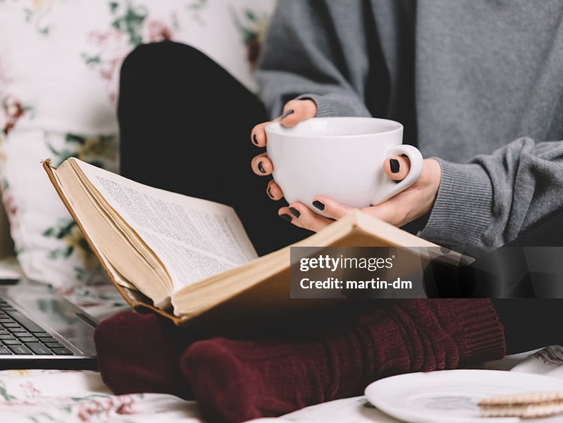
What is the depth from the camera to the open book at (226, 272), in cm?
139.9
